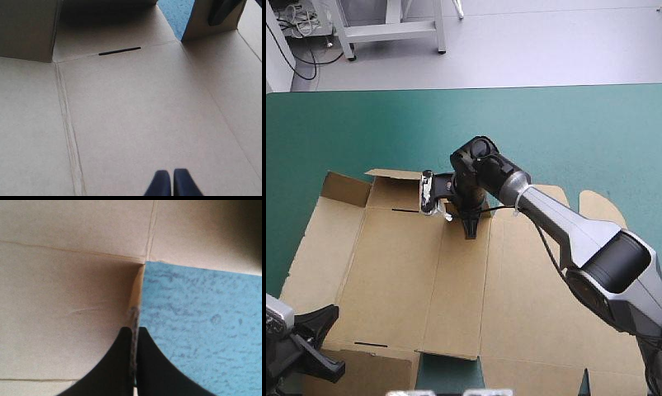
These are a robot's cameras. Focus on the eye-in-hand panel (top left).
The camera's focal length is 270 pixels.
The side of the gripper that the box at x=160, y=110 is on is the left.
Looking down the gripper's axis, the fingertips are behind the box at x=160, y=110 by 21 cm.
